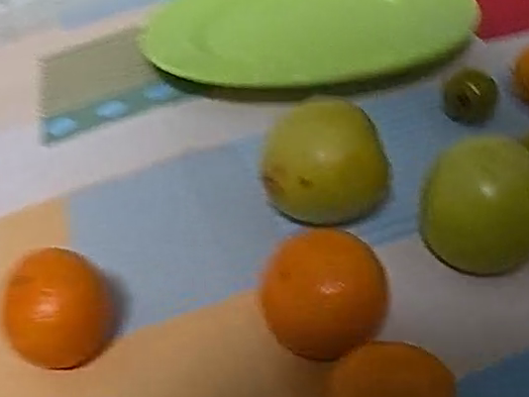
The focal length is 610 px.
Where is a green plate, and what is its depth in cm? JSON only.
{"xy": [293, 25], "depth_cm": 39.1}
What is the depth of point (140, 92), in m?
0.348
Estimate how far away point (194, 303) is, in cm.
22.0
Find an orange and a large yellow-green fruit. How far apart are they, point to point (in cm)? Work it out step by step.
Orange: pixel (326, 288), depth: about 17.7 cm
Large yellow-green fruit: pixel (326, 167), depth: about 21.7 cm
Offset across the image: about 4.1 cm
Depth offset = 21.7 - 17.7 = 4.0 cm
Straight-line distance = sqrt(offset across the image^2 + depth offset^2) = sqrt(4.1^2 + 4.0^2) = 5.7 cm
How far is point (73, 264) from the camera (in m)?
0.195
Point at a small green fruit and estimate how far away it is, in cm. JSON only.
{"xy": [470, 91], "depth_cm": 27.9}
